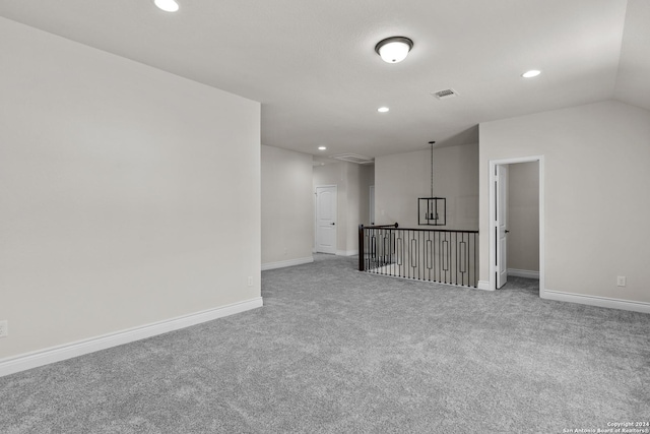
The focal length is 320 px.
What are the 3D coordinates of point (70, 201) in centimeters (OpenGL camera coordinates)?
(-215, 13, -270)

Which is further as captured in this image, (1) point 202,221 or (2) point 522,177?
(2) point 522,177

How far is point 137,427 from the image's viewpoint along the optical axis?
181cm

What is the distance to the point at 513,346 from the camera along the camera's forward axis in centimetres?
290

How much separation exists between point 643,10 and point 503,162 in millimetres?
2807

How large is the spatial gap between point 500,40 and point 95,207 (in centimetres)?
377

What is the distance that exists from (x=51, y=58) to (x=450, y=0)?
3.14m

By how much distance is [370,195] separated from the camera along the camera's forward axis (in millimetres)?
10047

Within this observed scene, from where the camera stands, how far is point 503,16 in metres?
2.35

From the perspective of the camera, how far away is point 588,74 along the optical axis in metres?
3.33

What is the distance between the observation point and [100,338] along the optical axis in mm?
2848

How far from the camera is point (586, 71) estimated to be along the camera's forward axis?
326cm

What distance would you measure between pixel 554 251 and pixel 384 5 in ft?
13.5

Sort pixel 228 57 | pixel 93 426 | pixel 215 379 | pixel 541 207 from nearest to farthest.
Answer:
pixel 93 426 < pixel 215 379 < pixel 228 57 < pixel 541 207

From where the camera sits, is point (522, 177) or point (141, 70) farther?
point (522, 177)

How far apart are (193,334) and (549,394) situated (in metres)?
3.01

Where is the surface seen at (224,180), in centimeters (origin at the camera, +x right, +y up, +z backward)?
(-119, 44, -381)

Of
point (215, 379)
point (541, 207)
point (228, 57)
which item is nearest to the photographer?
point (215, 379)

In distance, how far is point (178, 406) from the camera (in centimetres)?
201

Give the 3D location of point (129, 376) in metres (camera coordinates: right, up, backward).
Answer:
(-1.46, -1.19, -2.38)

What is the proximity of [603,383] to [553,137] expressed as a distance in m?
3.42

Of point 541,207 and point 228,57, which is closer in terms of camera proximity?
point 228,57

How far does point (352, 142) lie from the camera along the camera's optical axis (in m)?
6.61
